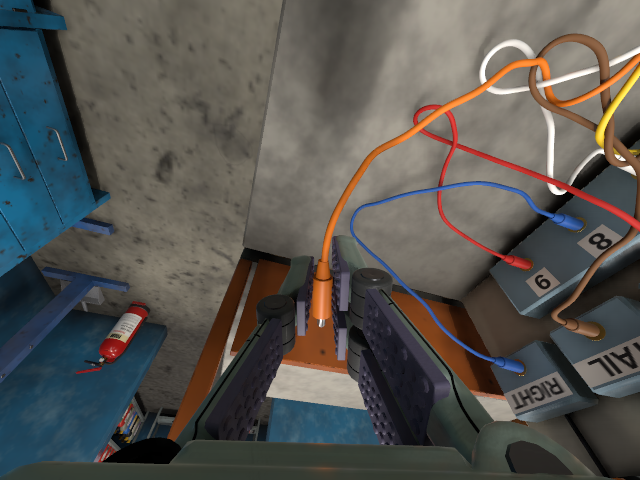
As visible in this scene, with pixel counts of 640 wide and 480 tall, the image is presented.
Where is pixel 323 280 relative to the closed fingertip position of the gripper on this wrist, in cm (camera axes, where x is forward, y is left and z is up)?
(0.6, -0.1, 0.1)

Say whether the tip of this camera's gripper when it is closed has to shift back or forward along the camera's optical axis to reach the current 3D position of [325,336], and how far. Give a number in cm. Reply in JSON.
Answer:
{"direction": "forward", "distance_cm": 16.7}

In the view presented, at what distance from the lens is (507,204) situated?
0.29 metres

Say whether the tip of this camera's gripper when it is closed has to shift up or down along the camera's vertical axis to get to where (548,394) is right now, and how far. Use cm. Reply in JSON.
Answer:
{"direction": "down", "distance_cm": 13.3}

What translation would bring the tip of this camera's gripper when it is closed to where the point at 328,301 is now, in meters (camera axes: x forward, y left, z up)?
(0.011, -0.004, -0.013)

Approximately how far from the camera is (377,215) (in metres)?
0.30

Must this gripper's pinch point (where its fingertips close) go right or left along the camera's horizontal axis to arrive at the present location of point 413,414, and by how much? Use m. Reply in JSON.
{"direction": "right", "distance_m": 0.020}

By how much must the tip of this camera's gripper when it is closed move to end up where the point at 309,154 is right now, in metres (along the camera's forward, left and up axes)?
(0.128, 0.013, 0.116)

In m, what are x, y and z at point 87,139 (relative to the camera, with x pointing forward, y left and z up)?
(1.089, 1.070, 0.463)

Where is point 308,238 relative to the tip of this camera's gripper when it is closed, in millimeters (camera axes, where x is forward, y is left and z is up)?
(202, 18, 26)

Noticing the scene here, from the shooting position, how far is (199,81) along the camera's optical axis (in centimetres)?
93.9

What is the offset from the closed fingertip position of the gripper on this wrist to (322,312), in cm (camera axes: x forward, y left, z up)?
(1.2, 0.0, -1.9)

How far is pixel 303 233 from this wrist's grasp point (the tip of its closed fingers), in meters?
0.20

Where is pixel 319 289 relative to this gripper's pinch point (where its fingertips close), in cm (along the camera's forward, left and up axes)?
(0.8, 0.2, -0.5)

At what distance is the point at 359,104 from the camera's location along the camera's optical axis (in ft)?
0.74

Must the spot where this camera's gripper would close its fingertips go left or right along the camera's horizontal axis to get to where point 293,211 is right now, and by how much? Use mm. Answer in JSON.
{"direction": "left", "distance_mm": 35}

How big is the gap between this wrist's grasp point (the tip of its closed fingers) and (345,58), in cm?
19.6

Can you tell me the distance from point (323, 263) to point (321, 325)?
0.139 feet
